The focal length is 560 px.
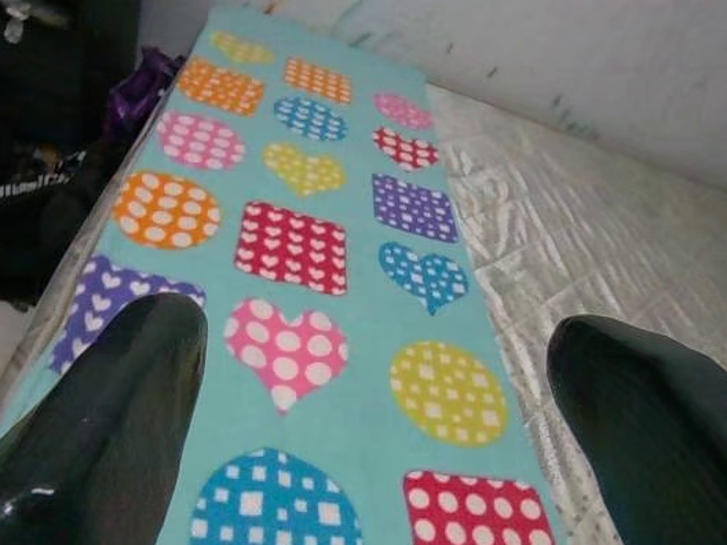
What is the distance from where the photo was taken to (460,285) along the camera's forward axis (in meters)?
0.739

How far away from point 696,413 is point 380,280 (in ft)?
2.035

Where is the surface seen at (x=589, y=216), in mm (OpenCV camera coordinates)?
(425, -104, 1067)

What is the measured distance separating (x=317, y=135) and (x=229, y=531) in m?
0.645

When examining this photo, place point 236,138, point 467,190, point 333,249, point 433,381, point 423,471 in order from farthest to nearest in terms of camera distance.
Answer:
1. point 467,190
2. point 236,138
3. point 333,249
4. point 433,381
5. point 423,471

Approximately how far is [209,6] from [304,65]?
0.970 ft

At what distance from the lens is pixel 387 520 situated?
0.447 m

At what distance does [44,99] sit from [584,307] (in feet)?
3.074

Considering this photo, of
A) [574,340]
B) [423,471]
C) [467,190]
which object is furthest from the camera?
[467,190]

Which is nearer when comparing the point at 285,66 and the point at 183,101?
the point at 183,101

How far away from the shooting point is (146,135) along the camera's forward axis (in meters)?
0.744

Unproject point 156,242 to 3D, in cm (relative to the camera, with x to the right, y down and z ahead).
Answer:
(-21.9, -3.1, 59.0)

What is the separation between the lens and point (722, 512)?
0.201ft

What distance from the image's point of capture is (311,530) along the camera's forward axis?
416 mm

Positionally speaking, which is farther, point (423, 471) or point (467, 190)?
point (467, 190)

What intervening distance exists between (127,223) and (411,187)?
0.448 meters

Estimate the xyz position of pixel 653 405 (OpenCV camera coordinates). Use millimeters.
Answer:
(37, 17, 73)

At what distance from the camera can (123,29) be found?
106.2 cm

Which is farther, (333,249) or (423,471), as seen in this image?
(333,249)

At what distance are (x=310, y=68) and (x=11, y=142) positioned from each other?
1.812 ft

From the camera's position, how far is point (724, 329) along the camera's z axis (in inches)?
36.05

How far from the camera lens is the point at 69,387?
0.219 ft

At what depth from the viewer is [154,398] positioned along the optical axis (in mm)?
75
